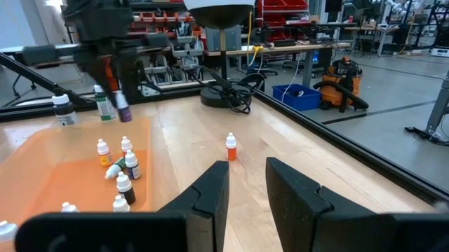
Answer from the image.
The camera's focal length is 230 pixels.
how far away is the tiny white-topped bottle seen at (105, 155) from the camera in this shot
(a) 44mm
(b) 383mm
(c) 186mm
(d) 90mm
b
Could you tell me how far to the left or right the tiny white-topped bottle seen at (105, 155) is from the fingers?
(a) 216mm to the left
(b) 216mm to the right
a
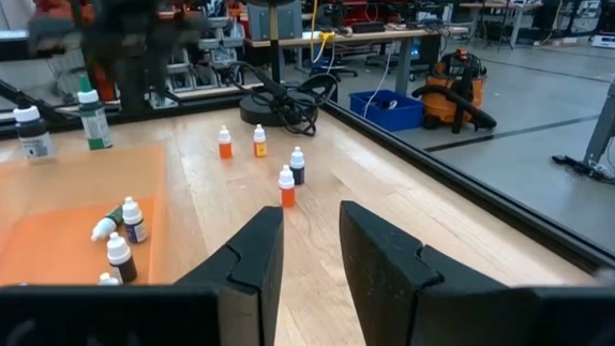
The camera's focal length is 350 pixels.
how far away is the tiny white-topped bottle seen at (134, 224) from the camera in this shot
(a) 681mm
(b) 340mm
b
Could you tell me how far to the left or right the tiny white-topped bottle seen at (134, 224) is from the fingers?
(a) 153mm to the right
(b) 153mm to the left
b
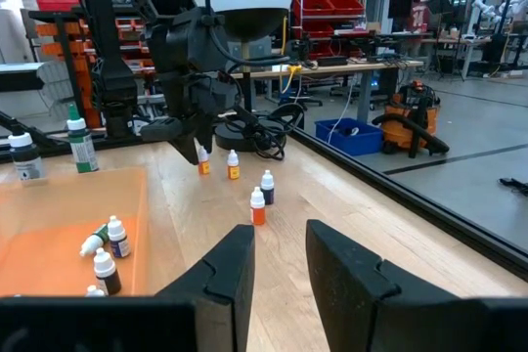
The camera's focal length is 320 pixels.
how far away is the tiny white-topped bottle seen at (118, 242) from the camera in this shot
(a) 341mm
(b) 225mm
a
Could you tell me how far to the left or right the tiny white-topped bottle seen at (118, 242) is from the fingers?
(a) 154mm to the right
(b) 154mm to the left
b
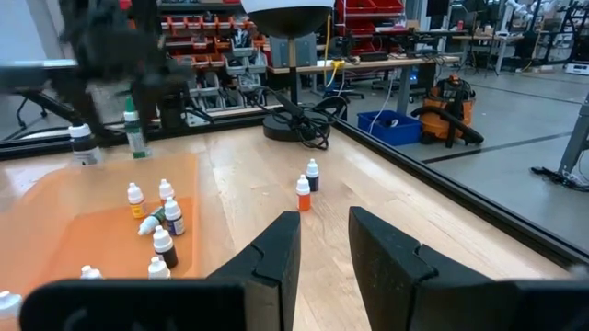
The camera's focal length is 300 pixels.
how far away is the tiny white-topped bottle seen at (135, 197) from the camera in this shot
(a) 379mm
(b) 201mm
a
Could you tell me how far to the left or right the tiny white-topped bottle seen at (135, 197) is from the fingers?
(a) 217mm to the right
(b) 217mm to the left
b
